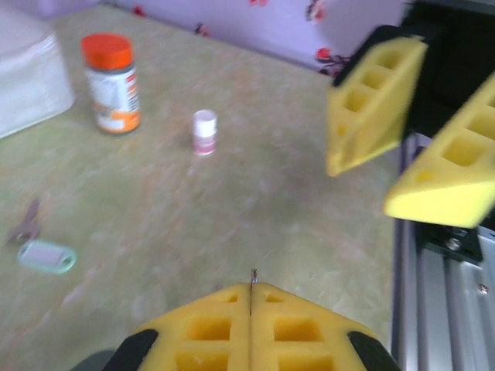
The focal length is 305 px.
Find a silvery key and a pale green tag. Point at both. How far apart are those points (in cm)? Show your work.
Silvery key: pixel (27, 225), depth ~ 28.1 cm
Pale green tag: pixel (46, 257), depth ~ 26.1 cm
Offset across the image ~ 4.0 cm
Depth offset = 28.1 - 26.1 = 2.0 cm
Total distance = sqrt(offset across the image**2 + depth offset**2) = sqrt(4.0**2 + 2.0**2) = 4.5 cm
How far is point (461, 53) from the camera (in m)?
0.136
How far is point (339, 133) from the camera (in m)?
0.128
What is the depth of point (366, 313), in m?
0.274
